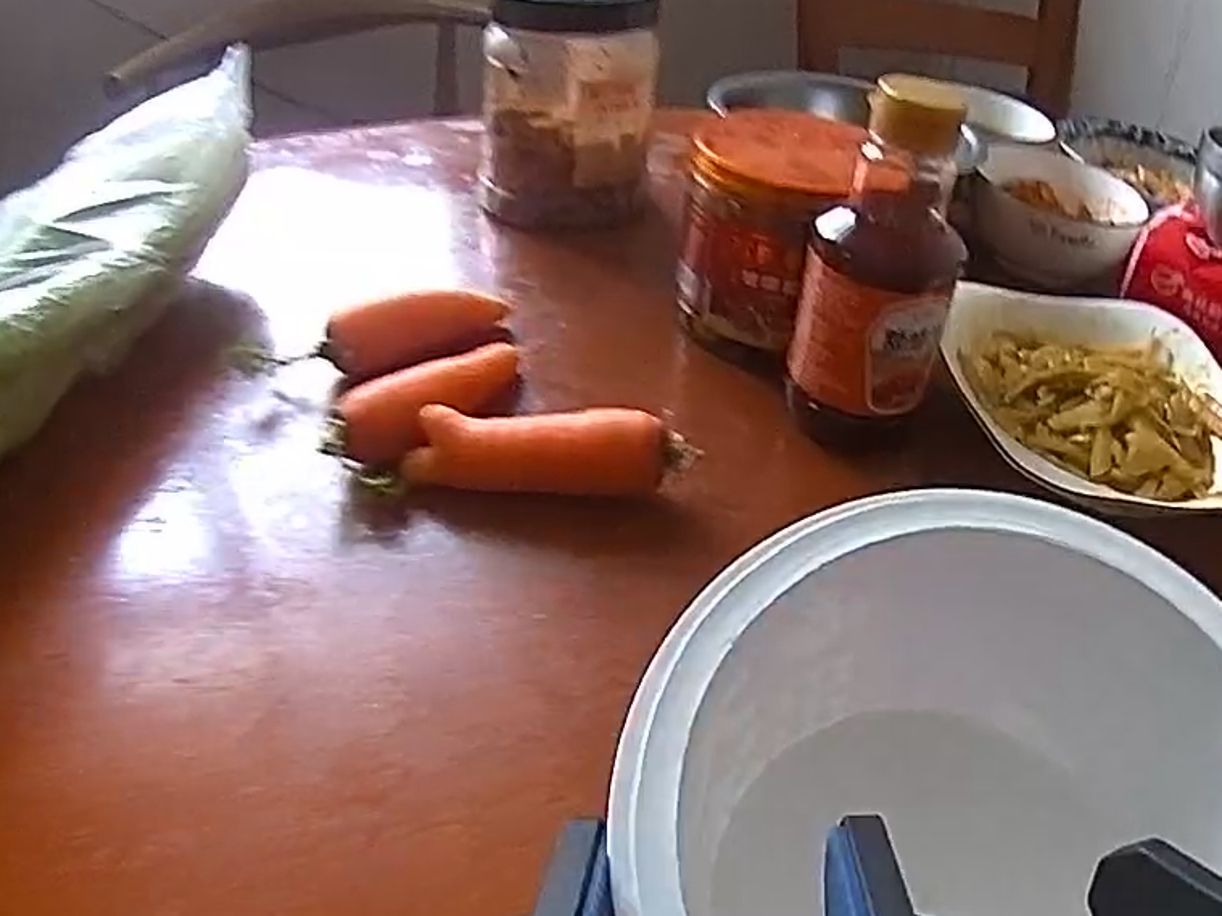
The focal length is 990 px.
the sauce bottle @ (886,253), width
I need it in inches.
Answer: 2.3 in.
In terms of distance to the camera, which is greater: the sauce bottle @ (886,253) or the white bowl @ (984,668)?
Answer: The sauce bottle.
